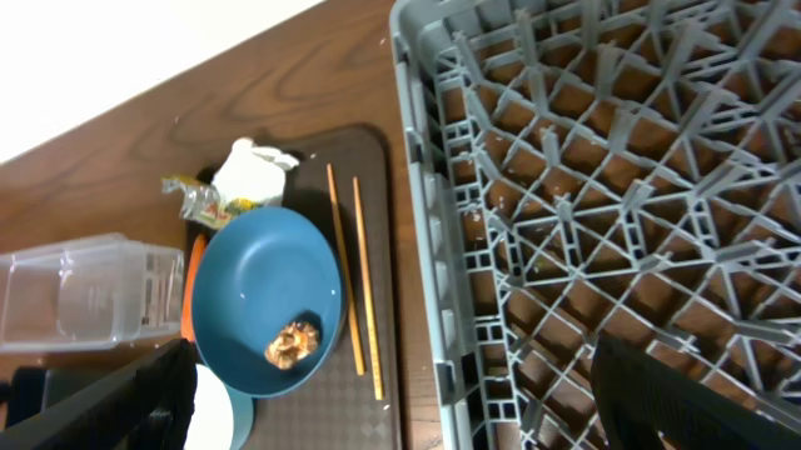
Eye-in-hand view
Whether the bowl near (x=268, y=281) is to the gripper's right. No.
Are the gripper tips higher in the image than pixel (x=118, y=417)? Yes.
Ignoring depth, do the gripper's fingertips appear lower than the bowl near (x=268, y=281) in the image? Yes.
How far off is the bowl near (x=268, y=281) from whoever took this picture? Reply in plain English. 0.493 meters from the camera.
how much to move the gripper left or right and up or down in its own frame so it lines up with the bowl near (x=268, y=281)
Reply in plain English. Move the gripper 0.158 meters left and 0.199 meters down.
